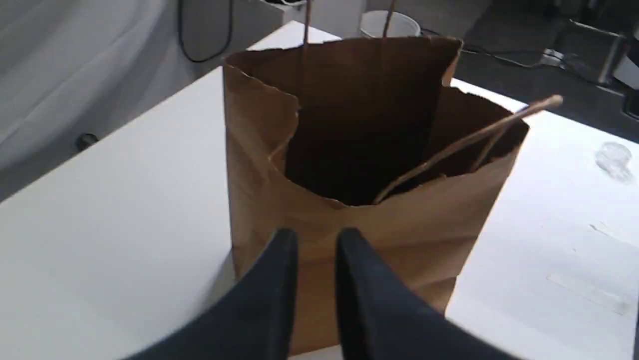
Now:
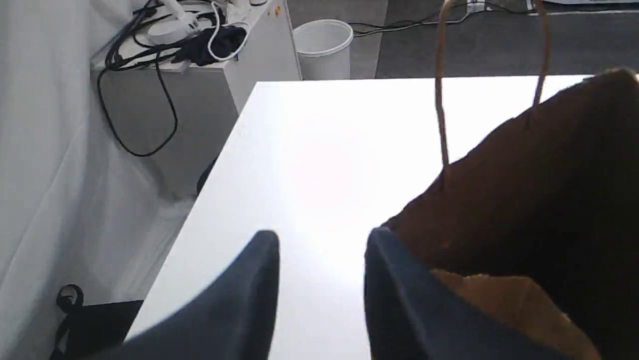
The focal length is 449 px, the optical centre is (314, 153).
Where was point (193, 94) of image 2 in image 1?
[251, 24]
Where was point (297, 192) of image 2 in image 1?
hidden
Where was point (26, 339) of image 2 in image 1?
[43, 156]
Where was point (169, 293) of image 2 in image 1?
[148, 126]
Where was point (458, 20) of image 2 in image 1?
[527, 65]
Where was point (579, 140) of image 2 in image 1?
[423, 85]
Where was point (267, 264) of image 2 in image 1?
on the gripper
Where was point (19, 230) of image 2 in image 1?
[72, 69]
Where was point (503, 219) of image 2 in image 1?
[354, 119]
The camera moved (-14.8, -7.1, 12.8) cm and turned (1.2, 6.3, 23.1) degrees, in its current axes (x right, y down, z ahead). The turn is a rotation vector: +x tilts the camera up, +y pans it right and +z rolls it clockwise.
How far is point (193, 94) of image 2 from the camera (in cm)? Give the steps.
In image 1: (251, 24)
Lens distortion: small
Without the rotation = (251, 24) rotated by (-1.2, -6.3, -23.1) degrees = (156, 76)
Shift in x = 156 - 193 = -37 px
Pixels from centre = 156 - 314 = -158 px
Depth = (focal length * move right - pixels from centre * move ahead) / shift = (449 * (-14.8) - (-158) * 12.8) / (-37) = (-6645.2 - (-2022.4)) / (-37) = -4622.8 / (-37) = 124.9 cm
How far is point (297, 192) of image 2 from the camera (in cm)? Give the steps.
In image 1: hidden, so can't triangulate
Estimated depth ≈ 60.2 cm
